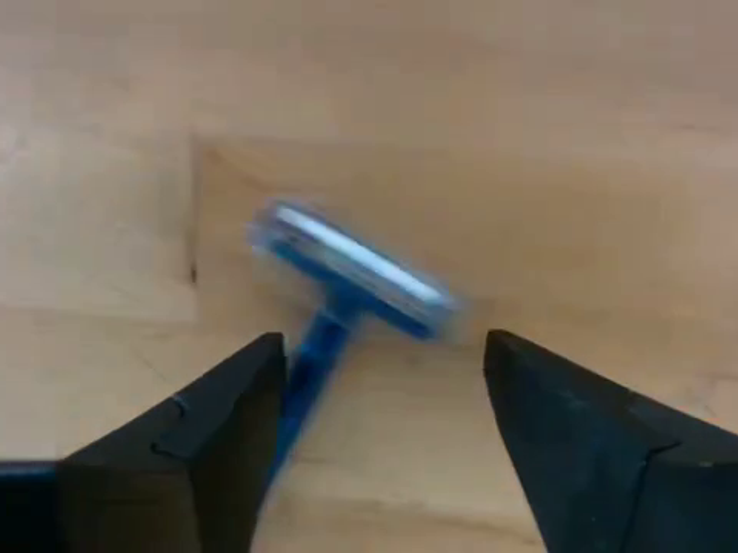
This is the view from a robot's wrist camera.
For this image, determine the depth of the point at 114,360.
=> roughly 12.2 cm
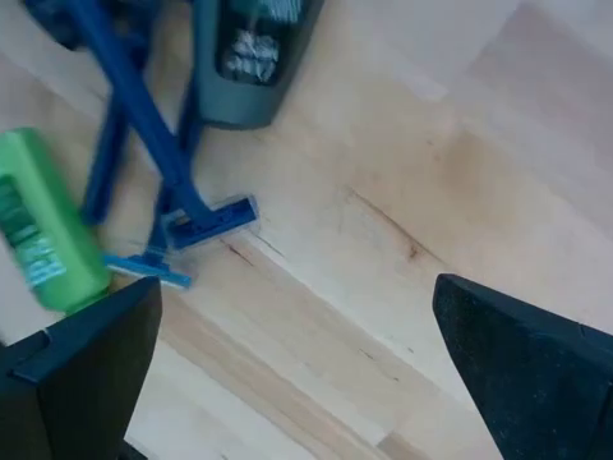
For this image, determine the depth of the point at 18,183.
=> roughly 16.5 cm
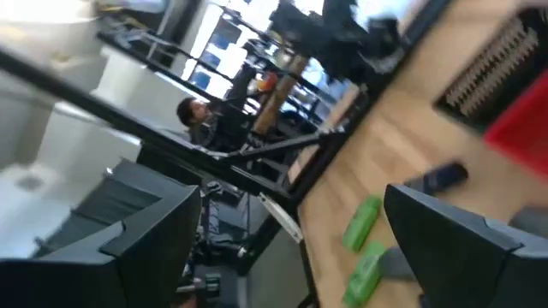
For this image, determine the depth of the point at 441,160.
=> roughly 39.6 cm
